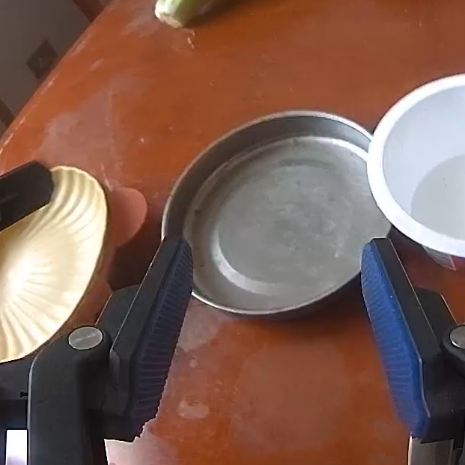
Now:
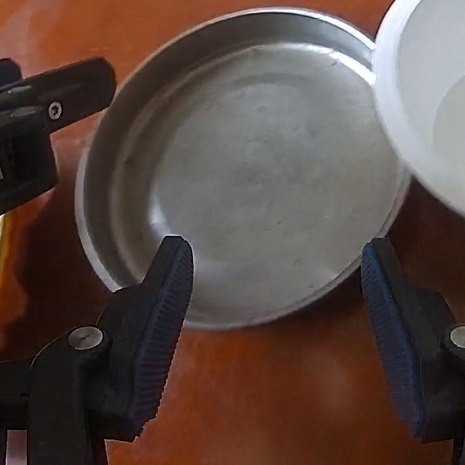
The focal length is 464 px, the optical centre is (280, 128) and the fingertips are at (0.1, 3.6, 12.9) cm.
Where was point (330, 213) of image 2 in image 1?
[339, 252]
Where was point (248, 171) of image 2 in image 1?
[284, 223]
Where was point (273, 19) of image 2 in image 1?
[310, 120]
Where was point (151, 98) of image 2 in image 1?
[216, 170]
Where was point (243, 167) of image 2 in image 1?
[282, 220]
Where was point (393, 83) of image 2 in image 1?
[379, 165]
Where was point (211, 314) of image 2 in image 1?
[251, 310]
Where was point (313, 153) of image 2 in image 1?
[330, 213]
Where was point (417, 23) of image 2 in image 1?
[400, 128]
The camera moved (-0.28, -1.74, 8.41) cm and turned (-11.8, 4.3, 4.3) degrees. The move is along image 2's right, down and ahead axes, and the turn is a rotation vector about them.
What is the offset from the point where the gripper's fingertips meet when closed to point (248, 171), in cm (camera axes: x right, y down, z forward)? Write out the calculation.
Match in image 1: (284, 223)
Lens distortion: small
With the camera's turn undone = (284, 223) rotated by (11.8, -4.3, -4.3) degrees = (253, 127)
Disparity in y = 127 - 171 = -44 px
Pixels from centre = 127 - 128 = -1 px
Depth = (focal length × move down - pixels from centre × move ahead) / disparity = (464 × (-1.74) - (-1) × 8.41) / (-44) = (-807.36 - (-8.41)) / (-44) = -798.95 / (-44) = 18.2 cm
Right of the camera = (x - centre x) × depth / focal length = (248 - 280) × 18.2 / 464 = -1.3 cm
Down from the camera = (y - centre y) × depth / focal length = (171 - 128) × 18.2 / 464 = 1.7 cm
From the fingertips = (right, down, depth) - fingertips = (-1.3, 1.7, 18.2) - (0.1, 3.6, 12.9) = (-1.4, -1.9, 5.3) cm
Between the fingers? no
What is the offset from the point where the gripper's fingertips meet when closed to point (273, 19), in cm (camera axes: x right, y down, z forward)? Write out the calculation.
Match in image 1: (310, 120)
Lens distortion: small
With the camera's turn undone = (310, 120) rotated by (11.8, -4.3, -4.3) degrees = (271, 22)
Disparity in y = 22 - 19 = 3 px, too small to triangulate
Depth ≈ 20.4 cm
Right of the camera = (x - centre x) × depth / focal length = (273 - 280) × 20.4 / 464 = -0.3 cm
Down from the camera = (y - centre y) × depth / focal length = (19 - 128) × 20.4 / 464 = -4.8 cm
From the fingertips = (right, down, depth) - fingertips = (-0.3, -4.8, 20.4) - (0.1, 3.6, 12.9) = (-0.4, -8.4, 7.5) cm
Between the fingers? no
